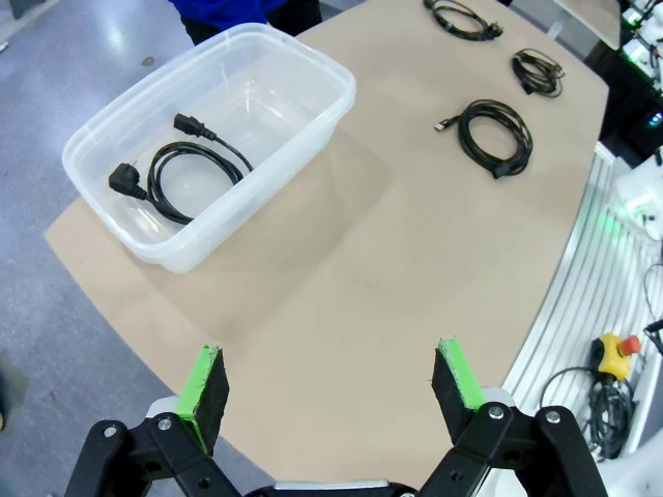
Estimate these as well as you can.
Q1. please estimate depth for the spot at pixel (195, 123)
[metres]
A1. Roughly 0.462m from the viewpoint.

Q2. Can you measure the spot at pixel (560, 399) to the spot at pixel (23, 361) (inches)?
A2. roughly 67.9in

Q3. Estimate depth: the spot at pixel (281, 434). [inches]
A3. Estimated at 14.9in.

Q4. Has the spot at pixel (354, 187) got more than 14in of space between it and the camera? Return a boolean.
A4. True

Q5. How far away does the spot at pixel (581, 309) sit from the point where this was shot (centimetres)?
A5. Estimated at 66.3cm.

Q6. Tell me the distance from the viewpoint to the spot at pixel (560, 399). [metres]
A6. I'd estimate 0.586m.

